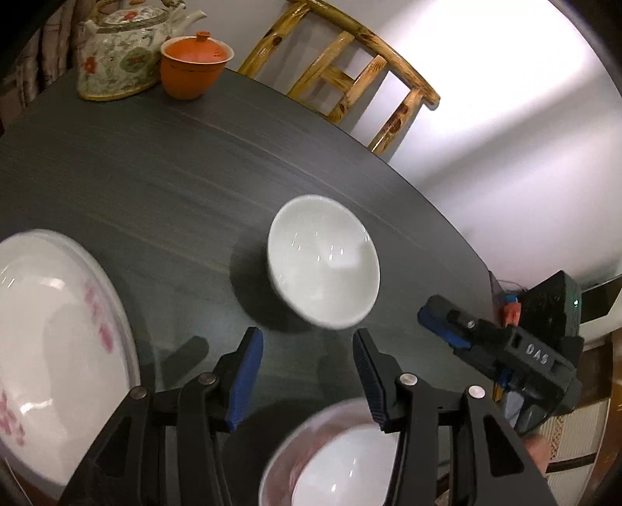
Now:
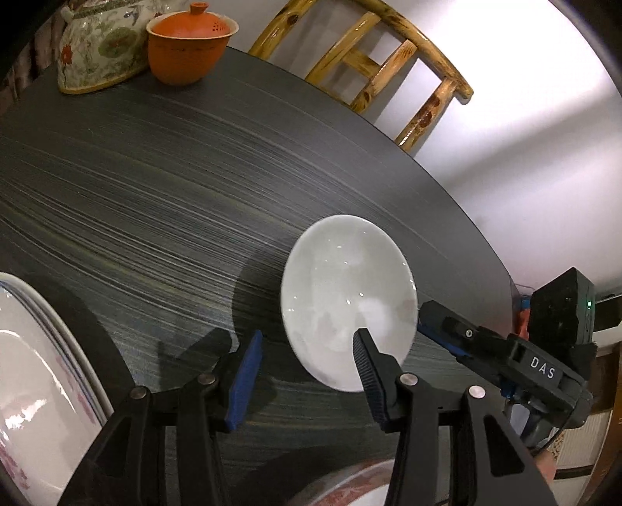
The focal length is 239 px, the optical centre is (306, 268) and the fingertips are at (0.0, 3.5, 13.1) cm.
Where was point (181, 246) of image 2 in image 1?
[181, 237]
